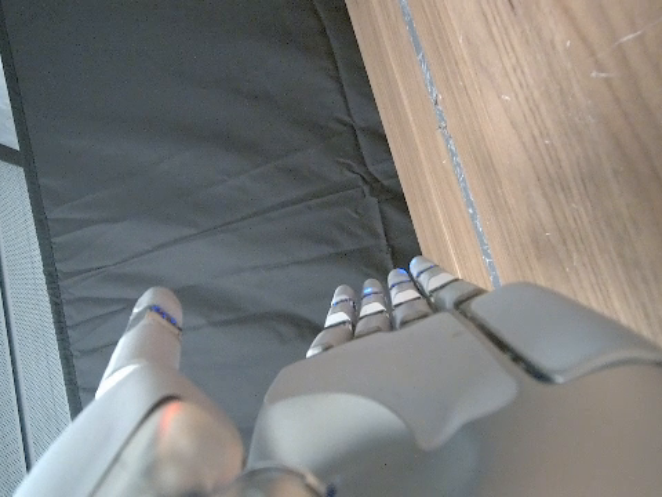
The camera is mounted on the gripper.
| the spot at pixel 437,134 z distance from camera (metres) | 0.33 |
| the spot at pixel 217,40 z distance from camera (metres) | 0.69 |
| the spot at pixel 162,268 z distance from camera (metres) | 0.68 |
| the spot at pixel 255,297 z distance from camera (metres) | 0.65 |
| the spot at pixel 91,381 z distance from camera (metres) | 0.70 |
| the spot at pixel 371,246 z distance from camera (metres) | 0.62 |
